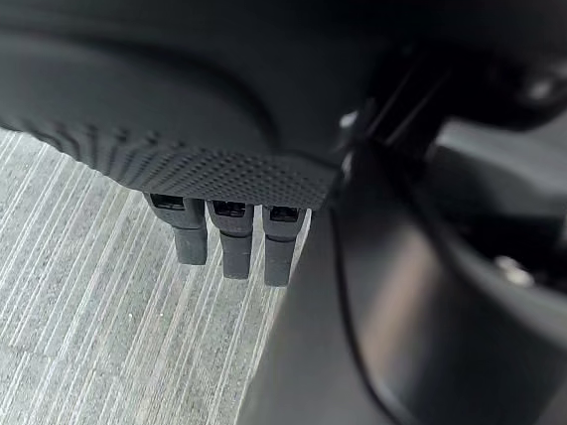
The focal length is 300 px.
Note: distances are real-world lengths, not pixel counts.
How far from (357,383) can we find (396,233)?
0.03 m

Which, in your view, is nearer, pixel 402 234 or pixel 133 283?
pixel 402 234

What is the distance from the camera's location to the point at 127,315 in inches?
15.03

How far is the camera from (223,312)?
0.40 meters

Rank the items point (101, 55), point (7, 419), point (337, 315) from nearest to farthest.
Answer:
point (101, 55), point (337, 315), point (7, 419)

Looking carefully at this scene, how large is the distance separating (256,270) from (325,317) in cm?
34.9

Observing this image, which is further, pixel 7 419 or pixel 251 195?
pixel 7 419

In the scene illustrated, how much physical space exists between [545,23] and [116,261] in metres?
0.44

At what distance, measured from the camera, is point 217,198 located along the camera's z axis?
3.42 inches

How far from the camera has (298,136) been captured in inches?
2.43

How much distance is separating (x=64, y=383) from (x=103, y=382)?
0.140ft

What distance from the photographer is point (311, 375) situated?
71 millimetres

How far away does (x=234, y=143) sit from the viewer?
2.52 inches

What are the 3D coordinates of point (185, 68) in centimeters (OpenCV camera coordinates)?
(-1.6, -2.3, 5.1)

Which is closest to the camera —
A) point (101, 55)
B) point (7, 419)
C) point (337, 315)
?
point (101, 55)

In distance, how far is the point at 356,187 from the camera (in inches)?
2.65

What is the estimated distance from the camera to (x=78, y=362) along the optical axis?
14.27 inches

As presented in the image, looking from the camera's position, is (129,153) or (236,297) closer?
(129,153)

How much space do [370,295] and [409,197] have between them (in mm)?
22

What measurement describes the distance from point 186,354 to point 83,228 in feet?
0.68

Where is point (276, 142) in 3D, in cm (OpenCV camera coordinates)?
(-0.1, -1.5, 6.3)

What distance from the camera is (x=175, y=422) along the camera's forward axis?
0.36 metres

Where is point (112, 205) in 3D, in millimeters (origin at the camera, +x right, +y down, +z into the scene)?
(-224, -9, 409)
